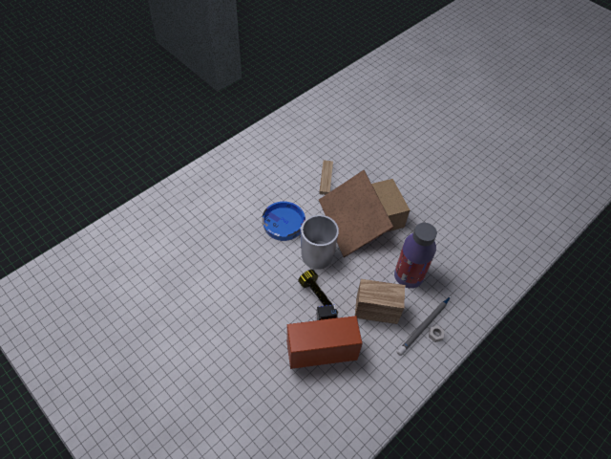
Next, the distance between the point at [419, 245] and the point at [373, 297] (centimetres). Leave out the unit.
10
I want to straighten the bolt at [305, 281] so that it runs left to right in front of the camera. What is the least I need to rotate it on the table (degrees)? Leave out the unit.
56
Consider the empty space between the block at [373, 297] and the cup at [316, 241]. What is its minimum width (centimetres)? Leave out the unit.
6
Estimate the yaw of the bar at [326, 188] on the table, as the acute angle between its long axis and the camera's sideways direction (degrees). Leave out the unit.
84
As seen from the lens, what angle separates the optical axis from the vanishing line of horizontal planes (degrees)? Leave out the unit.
55
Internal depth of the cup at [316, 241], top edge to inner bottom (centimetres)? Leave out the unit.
6
